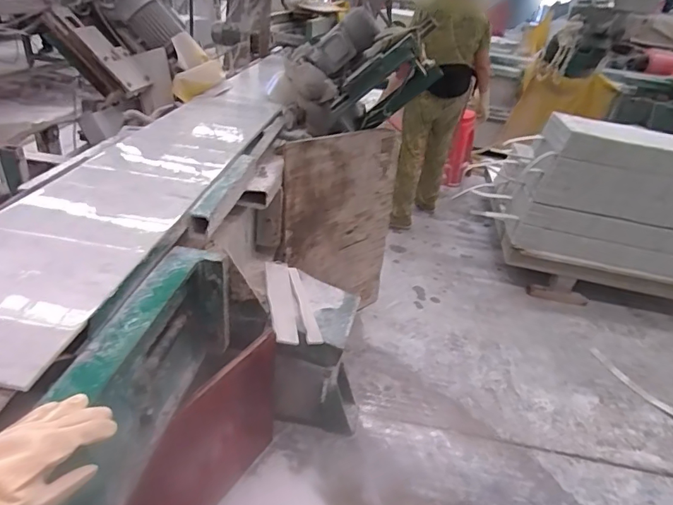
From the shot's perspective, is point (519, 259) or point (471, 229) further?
point (471, 229)

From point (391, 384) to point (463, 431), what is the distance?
271 millimetres

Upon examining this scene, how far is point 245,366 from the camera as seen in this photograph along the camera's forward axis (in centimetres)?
108.5

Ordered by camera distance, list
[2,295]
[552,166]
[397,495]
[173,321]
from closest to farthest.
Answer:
[2,295] → [173,321] → [397,495] → [552,166]

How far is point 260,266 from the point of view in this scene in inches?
55.28

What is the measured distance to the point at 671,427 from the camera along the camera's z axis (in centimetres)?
154.5

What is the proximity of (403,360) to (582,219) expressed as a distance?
38.93 inches

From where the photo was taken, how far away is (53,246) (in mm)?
778

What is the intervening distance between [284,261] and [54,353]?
0.918 m

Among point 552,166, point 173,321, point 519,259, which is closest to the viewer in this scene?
point 173,321

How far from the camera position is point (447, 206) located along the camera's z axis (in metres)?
2.781

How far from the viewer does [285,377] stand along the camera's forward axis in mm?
1280

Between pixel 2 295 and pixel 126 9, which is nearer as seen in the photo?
pixel 2 295

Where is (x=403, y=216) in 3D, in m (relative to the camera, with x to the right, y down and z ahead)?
(0.355, -0.190, 2.467)

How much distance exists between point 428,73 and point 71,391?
1.346 metres

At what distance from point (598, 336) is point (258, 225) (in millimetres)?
1451

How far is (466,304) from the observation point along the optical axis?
2.019 m

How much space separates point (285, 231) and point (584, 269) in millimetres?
1387

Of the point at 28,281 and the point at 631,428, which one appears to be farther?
the point at 631,428

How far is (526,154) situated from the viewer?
2281mm

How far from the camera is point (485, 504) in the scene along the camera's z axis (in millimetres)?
1270

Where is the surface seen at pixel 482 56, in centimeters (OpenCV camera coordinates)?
(70.5, -94.6, 223.5)

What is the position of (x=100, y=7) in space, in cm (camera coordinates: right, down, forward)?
(-79.7, -82.9, 156.5)
